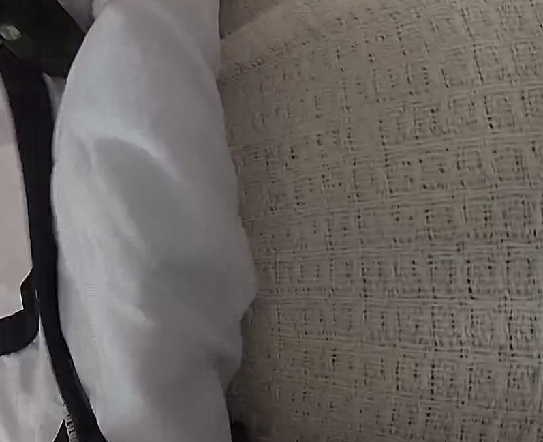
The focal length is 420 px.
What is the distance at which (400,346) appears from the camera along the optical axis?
86 millimetres

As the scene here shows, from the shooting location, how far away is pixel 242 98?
0.12 m

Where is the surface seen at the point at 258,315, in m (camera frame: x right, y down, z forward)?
(-0.003, 0.026, 0.113)

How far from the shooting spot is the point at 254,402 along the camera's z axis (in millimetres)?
111

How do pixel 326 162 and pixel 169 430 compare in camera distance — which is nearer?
pixel 169 430

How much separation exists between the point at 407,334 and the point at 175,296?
0.05 metres

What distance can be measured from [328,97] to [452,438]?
8.2 cm

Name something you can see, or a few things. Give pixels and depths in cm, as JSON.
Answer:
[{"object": "white garment", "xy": [146, 198], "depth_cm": 8.5}, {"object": "cream waffle-weave blanket", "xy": [479, 266], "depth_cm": 7.7}]

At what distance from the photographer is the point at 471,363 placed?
7.5 cm

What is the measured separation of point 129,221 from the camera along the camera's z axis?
0.08m

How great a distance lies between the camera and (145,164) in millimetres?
85

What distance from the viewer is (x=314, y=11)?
0.339ft

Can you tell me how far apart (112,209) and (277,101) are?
0.178ft

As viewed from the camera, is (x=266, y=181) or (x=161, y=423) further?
(x=266, y=181)

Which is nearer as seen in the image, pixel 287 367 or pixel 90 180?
pixel 90 180

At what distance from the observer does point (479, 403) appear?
0.239 ft

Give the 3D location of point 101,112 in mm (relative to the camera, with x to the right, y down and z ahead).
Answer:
(-35, -25, 84)

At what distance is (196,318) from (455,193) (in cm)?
6.2
